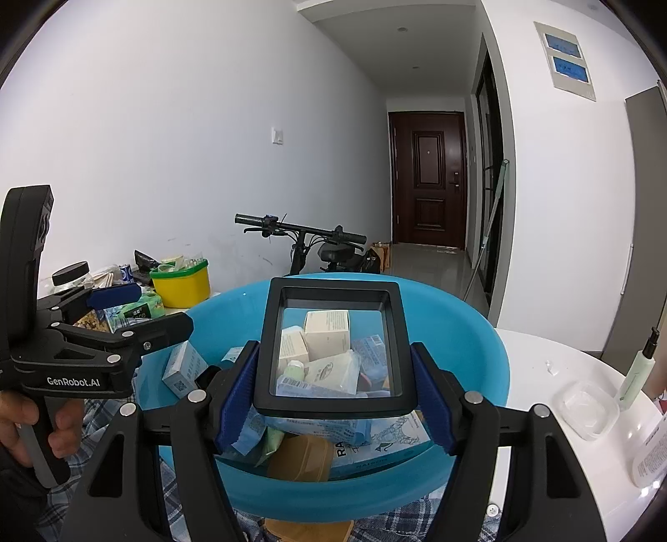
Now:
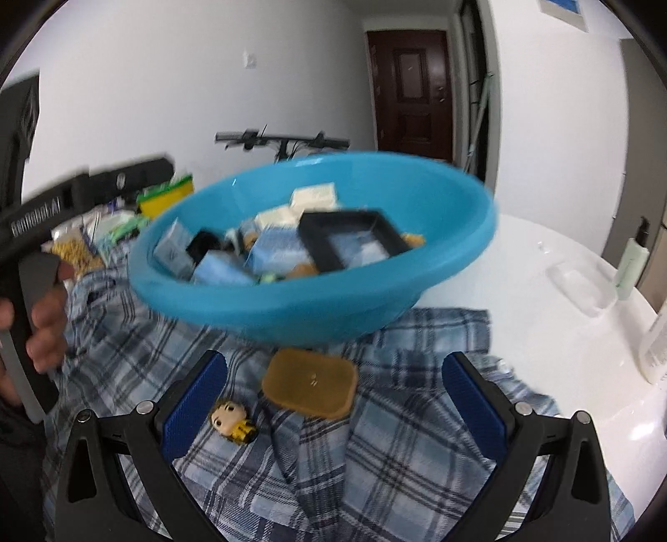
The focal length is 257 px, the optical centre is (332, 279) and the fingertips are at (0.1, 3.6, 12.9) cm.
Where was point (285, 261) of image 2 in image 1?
[296, 424]
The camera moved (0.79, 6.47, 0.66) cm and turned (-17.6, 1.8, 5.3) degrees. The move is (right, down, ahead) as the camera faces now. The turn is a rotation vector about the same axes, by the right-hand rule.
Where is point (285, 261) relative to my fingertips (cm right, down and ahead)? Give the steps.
In image 1: (296, 424)
Lens distortion: too large to triangulate
Depth by eye ≈ 17.3 cm
Right of the camera = (x - centre x) · depth / focal length = (285 - 332) · 17.3 / 257 = -3.2 cm
Down from the camera = (y - centre y) · depth / focal length = (261 - 279) · 17.3 / 257 = -1.2 cm
Offset = (right, down, depth) - fingertips = (-3.2, -1.2, 17.3) - (0.1, 3.6, 12.9) = (-3.3, -4.8, 4.4) cm
Would closing now pinch that exact spot? no
